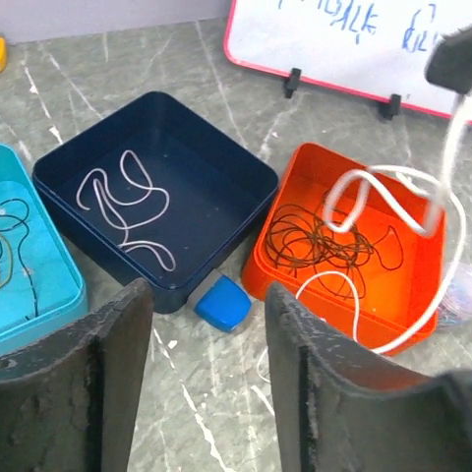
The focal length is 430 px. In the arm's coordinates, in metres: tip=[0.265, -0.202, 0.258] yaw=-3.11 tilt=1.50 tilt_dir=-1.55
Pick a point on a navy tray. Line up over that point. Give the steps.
Navy tray: at (218, 181)
Going straight down, the gripper lands at: (148, 427)
Offset right in the picture ≈ 0.050 m
Offset up in the picture ≈ 0.269 m
Picture right, in the arm's axes = (cos(yaw), sin(yaw)) = (cos(-3.11), sin(-3.11)) = (-1.000, -0.032)
Picture up, in the arm's axes = (-sin(yaw), cos(yaw)) = (0.032, -1.000)
Move = offset right × picture right + offset up × picture up = 0.050 × (-1.000, -0.032) + 0.269 × (0.032, -1.000) = (-0.041, -0.271) m
Goal = tip + move = (0.265, -0.202) + (-0.041, -0.271) = (0.224, -0.473) m
Length of the move = √((-0.041)² + (-0.271)²) = 0.274 m
Lined up before the move (within 0.02 m)? 0.274 ≥ 0.02, so no
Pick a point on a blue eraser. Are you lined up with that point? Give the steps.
Blue eraser: at (218, 302)
Going straight down, the gripper lands at: (148, 427)
Offset right in the picture ≈ 0.050 m
Offset up in the picture ≈ 0.106 m
Picture right, in the arm's axes = (cos(yaw), sin(yaw)) = (cos(-3.11), sin(-3.11)) = (-1.000, -0.032)
Picture up, in the arm's axes = (-sin(yaw), cos(yaw)) = (0.032, -1.000)
Move = offset right × picture right + offset up × picture up = 0.050 × (-1.000, -0.032) + 0.106 × (0.032, -1.000) = (-0.047, -0.108) m
Goal = tip + move = (0.265, -0.202) + (-0.047, -0.108) = (0.218, -0.310) m
Length of the move = √((-0.047)² + (-0.108)²) = 0.118 m
Lined up (within 0.02 m)? 0.118 ≥ 0.02, so no
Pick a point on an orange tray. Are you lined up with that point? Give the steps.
Orange tray: at (398, 289)
Going straight down, the gripper lands at: (148, 427)
Offset right in the picture ≈ 0.259 m
Offset up in the picture ≈ 0.156 m
Picture right, in the arm's axes = (cos(yaw), sin(yaw)) = (cos(-3.11), sin(-3.11)) = (-1.000, -0.032)
Picture up, in the arm's axes = (-sin(yaw), cos(yaw)) = (0.032, -1.000)
Move = offset right × picture right + offset up × picture up = 0.259 × (-1.000, -0.032) + 0.156 × (0.032, -1.000) = (-0.254, -0.164) m
Goal = tip + move = (0.265, -0.202) + (-0.254, -0.164) = (0.011, -0.366) m
Length of the move = √((-0.254)² + (-0.164)²) = 0.302 m
Lined up (within 0.02 m)? 0.302 ≥ 0.02, so no
